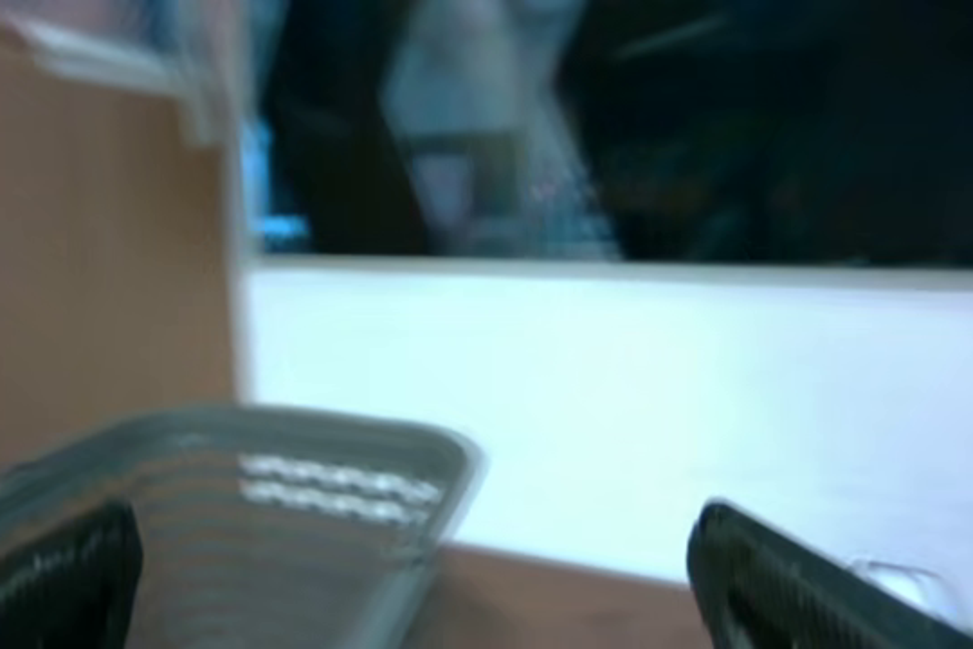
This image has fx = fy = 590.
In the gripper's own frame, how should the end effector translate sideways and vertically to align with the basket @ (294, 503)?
Left 9.3 cm, then down 25.7 cm
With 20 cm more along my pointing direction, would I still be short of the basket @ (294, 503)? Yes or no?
Yes
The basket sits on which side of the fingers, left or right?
Left
